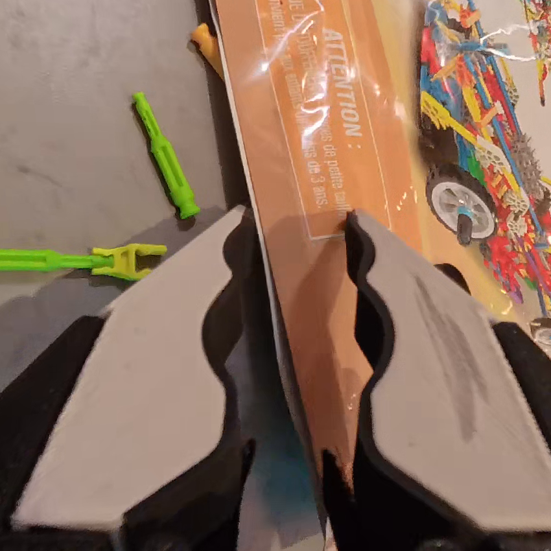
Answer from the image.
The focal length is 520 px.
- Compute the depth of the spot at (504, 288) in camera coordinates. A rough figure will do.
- The depth is 20 centimeters.
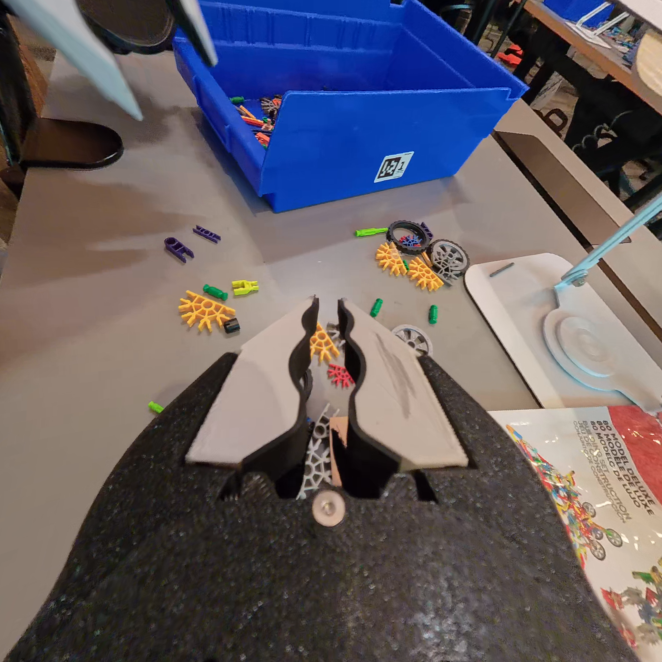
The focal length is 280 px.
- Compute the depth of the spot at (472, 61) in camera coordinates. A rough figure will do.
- The depth is 31 centimeters.
